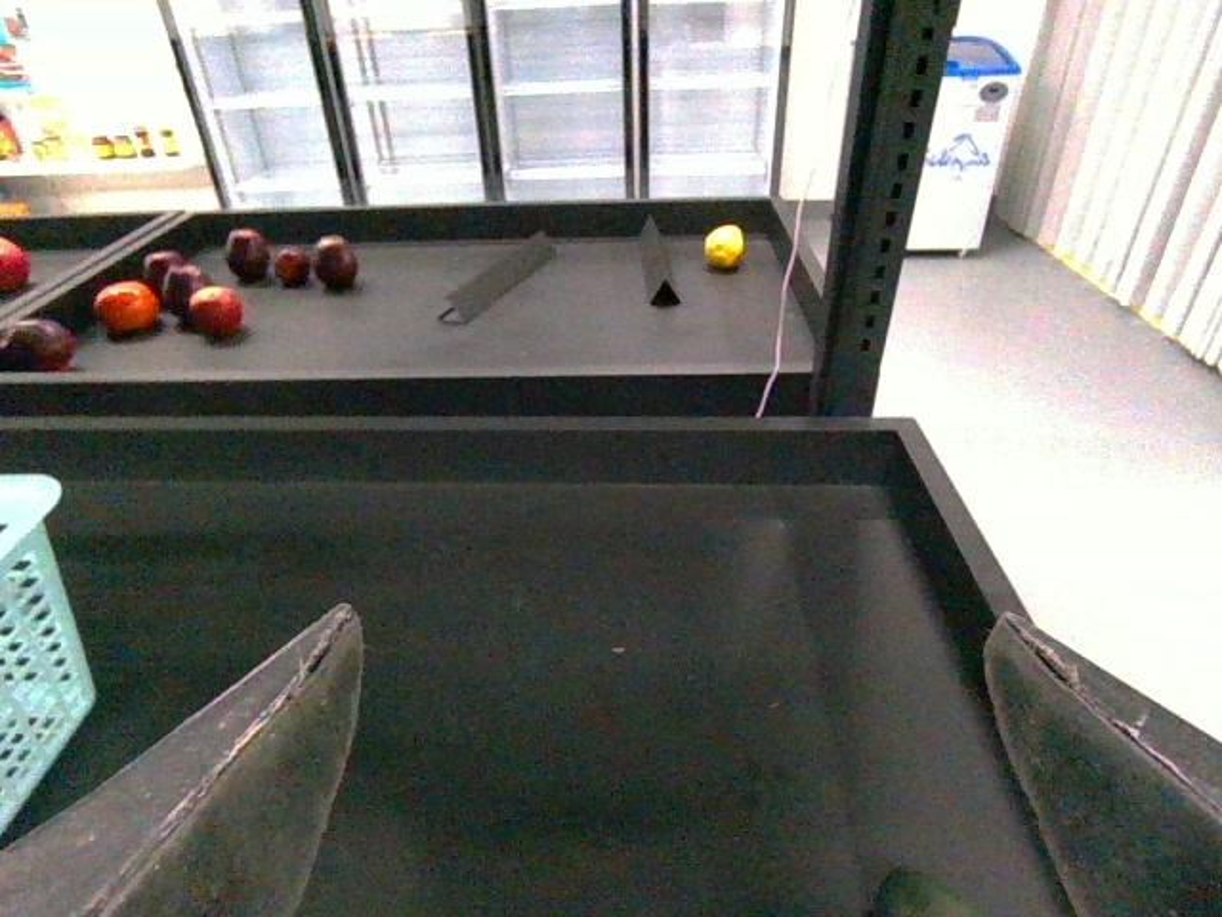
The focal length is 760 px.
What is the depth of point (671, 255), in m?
1.40
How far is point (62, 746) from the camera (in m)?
0.54
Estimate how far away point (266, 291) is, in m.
1.31
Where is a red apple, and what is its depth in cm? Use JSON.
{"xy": [214, 304], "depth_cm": 114.4}
